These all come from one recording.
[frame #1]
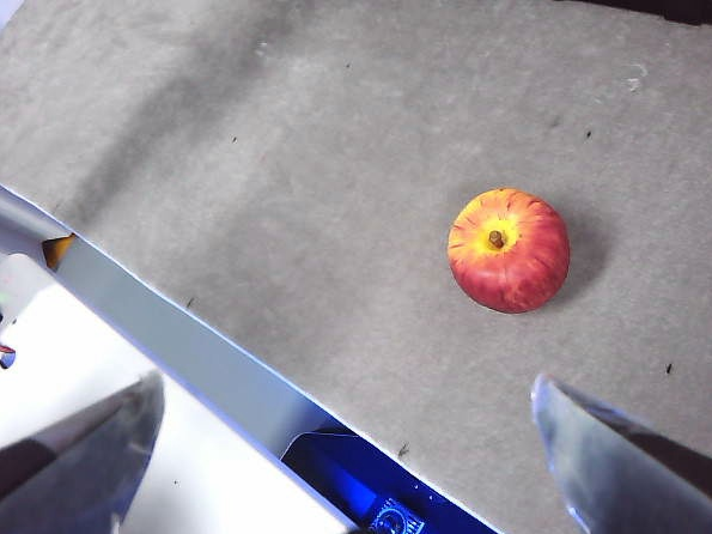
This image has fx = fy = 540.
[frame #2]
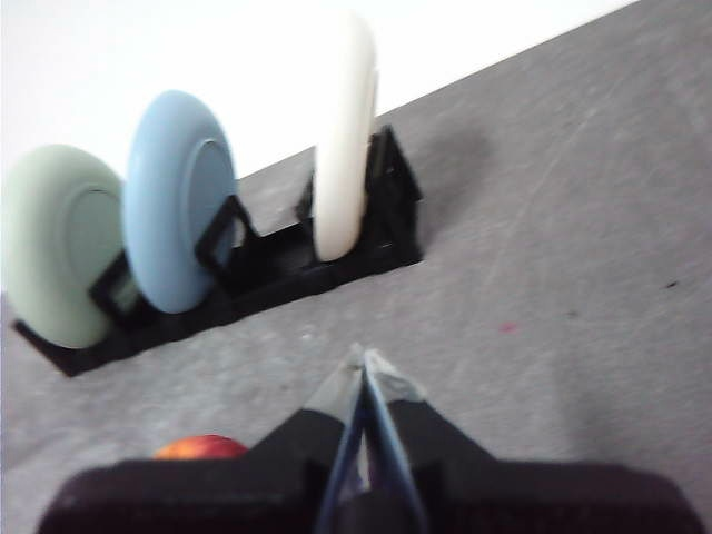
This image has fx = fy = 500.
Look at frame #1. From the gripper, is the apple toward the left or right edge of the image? right
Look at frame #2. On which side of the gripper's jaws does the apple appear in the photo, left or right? left
